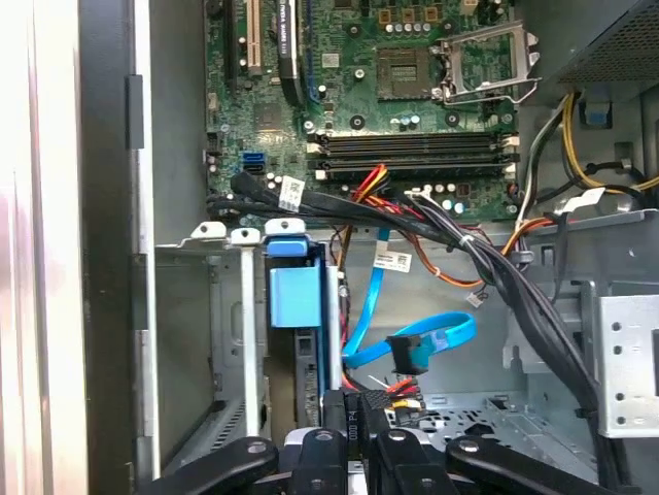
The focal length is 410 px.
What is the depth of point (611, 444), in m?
0.192
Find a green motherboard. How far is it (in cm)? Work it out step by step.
Position in the image: (360, 108)
Edge pixels: (207, 110), (514, 110)
Span in pixels = 514 - 207 = 307 px
Real span ~ 24.4 cm
Distance = focal length * real span / span in pixels = 410 * 24.4 / 307 = 32.6 cm
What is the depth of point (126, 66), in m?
0.169
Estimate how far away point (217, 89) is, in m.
0.327
